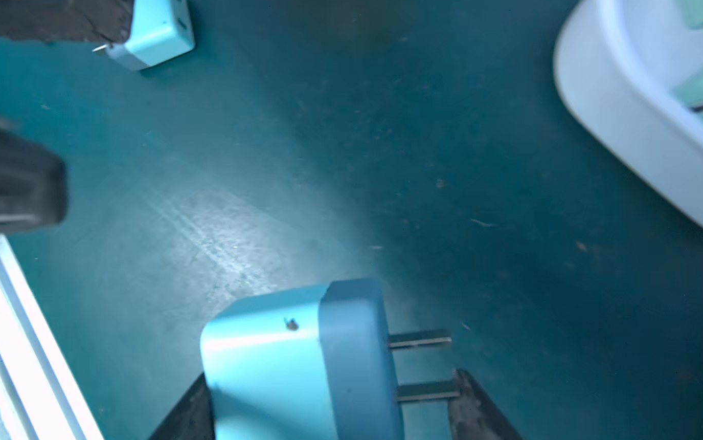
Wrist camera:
the spot at (x=150, y=188) or the light blue plug located at (x=281, y=390) nearer camera = the light blue plug located at (x=281, y=390)
the spot at (x=371, y=66) distance to camera = 0.204 m
the spot at (x=566, y=33) depth = 0.178 m
camera range to the spot at (x=371, y=117) = 0.203 m
